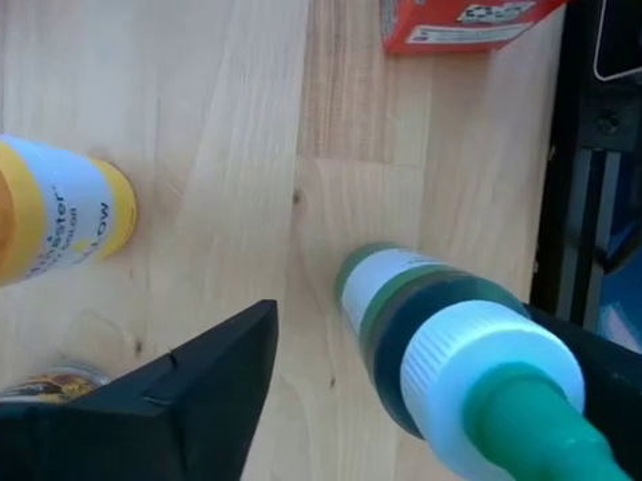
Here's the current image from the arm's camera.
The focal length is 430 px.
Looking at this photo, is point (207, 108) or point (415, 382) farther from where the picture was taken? Point (207, 108).
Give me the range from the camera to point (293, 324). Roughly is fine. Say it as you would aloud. One hundred fifty-nine millimetres.
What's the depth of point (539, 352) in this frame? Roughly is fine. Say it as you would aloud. Sixty-six millimetres.
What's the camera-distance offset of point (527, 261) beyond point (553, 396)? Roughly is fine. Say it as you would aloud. One hundred seven millimetres.
